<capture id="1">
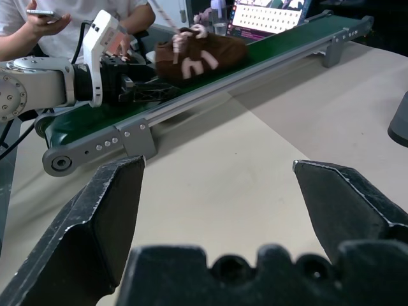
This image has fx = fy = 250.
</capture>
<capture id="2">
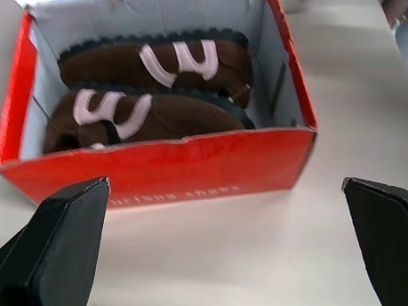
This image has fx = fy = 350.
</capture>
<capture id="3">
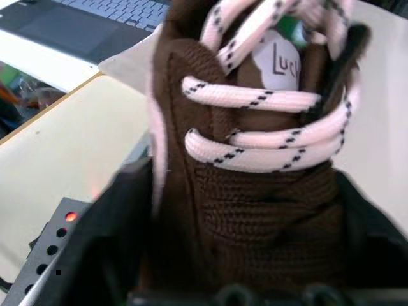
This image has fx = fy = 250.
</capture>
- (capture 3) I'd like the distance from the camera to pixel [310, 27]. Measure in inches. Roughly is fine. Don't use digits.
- Three inches
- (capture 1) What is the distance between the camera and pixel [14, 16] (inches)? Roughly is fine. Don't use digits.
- Thirty-one inches
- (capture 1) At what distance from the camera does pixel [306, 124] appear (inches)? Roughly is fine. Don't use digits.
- Fifteen inches
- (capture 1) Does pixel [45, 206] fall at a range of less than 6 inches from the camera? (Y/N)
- N
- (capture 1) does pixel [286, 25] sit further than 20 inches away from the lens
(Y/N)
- Y
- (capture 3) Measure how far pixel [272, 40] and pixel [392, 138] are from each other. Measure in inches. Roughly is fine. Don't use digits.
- Nine inches
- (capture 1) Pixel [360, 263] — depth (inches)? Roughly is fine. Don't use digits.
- Two inches
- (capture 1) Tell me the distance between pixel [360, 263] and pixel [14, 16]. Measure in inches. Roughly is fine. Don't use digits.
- Forty-two inches
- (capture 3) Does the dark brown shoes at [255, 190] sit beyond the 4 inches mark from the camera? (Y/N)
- N
